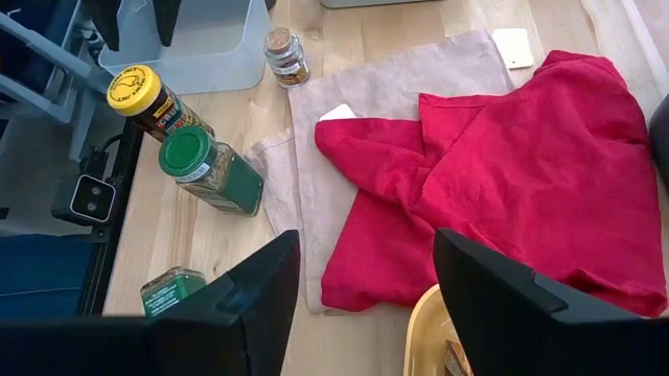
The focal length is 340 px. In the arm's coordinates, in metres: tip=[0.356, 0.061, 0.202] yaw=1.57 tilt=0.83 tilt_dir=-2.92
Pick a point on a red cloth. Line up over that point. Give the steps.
Red cloth: at (518, 168)
Spot straight below the gripper: (399, 305)
Offset right in the image ≈ 0.110 m
Offset up in the image ≈ 0.112 m
Image right, in the arm's axes = (cos(yaw), sin(yaw)) = (cos(1.57), sin(1.57)) = (0.001, 1.000)
Image up, in the arm's axes = (-sin(yaw), cos(yaw)) = (-1.000, 0.001)
Move = offset right × image right + offset up × image up = 0.110 × (0.001, 1.000) + 0.112 × (-1.000, 0.001) = (-0.112, 0.110) m
Goal = tip + move = (0.356, 0.061) + (-0.112, 0.110) = (0.244, 0.171) m
Distance to move = √((-0.112)² + 0.110²) = 0.157 m
Lined up before moving (within 0.02 m)? 0.157 ≥ 0.02, so no
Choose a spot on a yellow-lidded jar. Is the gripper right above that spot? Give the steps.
Yellow-lidded jar: at (142, 99)
Spot straight below the gripper: (399, 305)
Offset right in the image ≈ -0.206 m
Offset up in the image ≈ 0.169 m
Image right, in the arm's axes = (cos(yaw), sin(yaw)) = (cos(1.57), sin(1.57)) = (0.001, 1.000)
Image up, in the arm's axes = (-sin(yaw), cos(yaw)) = (-1.000, 0.001)
Move = offset right × image right + offset up × image up = -0.206 × (0.001, 1.000) + 0.169 × (-1.000, 0.001) = (-0.169, -0.206) m
Goal = tip + move = (0.356, 0.061) + (-0.169, -0.206) = (0.187, -0.145) m
Distance to move = √((-0.169)² + (-0.206)²) = 0.266 m
Lined up (within 0.02 m)? 0.266 ≥ 0.02, so no
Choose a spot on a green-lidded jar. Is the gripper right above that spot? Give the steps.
Green-lidded jar: at (212, 172)
Spot straight below the gripper: (399, 305)
Offset right in the image ≈ -0.137 m
Offset up in the image ≈ 0.098 m
Image right, in the arm's axes = (cos(yaw), sin(yaw)) = (cos(1.57), sin(1.57)) = (0.001, 1.000)
Image up, in the arm's axes = (-sin(yaw), cos(yaw)) = (-1.000, 0.001)
Move = offset right × image right + offset up × image up = -0.137 × (0.001, 1.000) + 0.098 × (-1.000, 0.001) = (-0.098, -0.137) m
Goal = tip + move = (0.356, 0.061) + (-0.098, -0.137) = (0.258, -0.076) m
Distance to move = √((-0.098)² + (-0.137)²) = 0.168 m
Lined up (within 0.02 m)? 0.168 ≥ 0.02, so no
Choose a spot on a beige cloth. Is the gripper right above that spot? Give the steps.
Beige cloth: at (454, 67)
Spot straight below the gripper: (399, 305)
Offset right in the image ≈ 0.075 m
Offset up in the image ≈ 0.242 m
Image right, in the arm's axes = (cos(yaw), sin(yaw)) = (cos(1.57), sin(1.57)) = (0.001, 1.000)
Image up, in the arm's axes = (-sin(yaw), cos(yaw)) = (-1.000, 0.001)
Move = offset right × image right + offset up × image up = 0.075 × (0.001, 1.000) + 0.242 × (-1.000, 0.001) = (-0.242, 0.075) m
Goal = tip + move = (0.356, 0.061) + (-0.242, 0.075) = (0.114, 0.136) m
Distance to move = √((-0.242)² + 0.075²) = 0.253 m
Lined up (within 0.02 m)? 0.253 ≥ 0.02, so no
